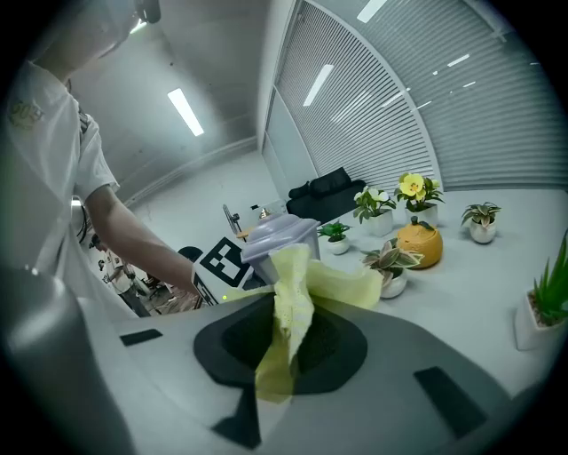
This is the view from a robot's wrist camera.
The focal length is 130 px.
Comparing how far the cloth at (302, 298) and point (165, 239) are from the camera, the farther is point (165, 239).
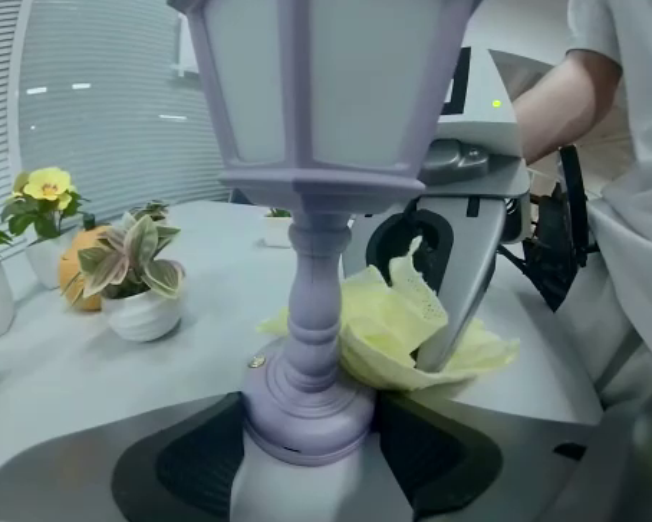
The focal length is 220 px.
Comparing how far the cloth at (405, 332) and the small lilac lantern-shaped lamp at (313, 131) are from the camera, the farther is the cloth.
